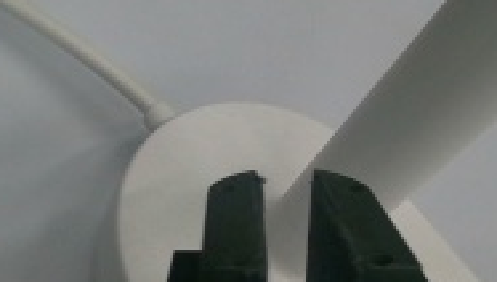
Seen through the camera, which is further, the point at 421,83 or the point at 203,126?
the point at 203,126

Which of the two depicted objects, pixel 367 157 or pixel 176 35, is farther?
pixel 176 35

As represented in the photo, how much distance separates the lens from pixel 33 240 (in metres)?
0.160

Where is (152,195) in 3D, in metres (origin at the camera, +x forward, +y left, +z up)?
(0.149, 0.025, -0.014)

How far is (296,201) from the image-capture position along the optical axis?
132 millimetres

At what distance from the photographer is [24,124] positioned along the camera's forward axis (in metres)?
0.182

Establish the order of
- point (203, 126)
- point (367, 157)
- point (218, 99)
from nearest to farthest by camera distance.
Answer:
point (367, 157) < point (203, 126) < point (218, 99)

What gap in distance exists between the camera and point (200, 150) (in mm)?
164

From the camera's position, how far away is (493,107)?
10.5 centimetres

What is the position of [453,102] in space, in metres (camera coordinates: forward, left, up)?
(0.106, -0.037, 0.007)

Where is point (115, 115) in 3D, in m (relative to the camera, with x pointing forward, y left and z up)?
(0.199, 0.046, 0.008)

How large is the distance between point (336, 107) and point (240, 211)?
16.5 centimetres

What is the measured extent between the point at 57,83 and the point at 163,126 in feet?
0.178

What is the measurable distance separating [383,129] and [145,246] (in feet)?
0.210

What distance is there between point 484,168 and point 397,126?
175 mm

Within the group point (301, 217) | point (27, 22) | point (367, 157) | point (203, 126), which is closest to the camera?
point (367, 157)

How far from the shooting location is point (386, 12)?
31.8cm

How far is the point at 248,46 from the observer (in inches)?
9.98

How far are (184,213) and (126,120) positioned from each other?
0.204 feet

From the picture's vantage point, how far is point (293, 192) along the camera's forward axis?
13.4 centimetres

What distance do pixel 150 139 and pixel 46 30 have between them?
2.50 inches

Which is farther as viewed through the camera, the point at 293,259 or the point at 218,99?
the point at 218,99

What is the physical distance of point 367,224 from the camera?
87mm
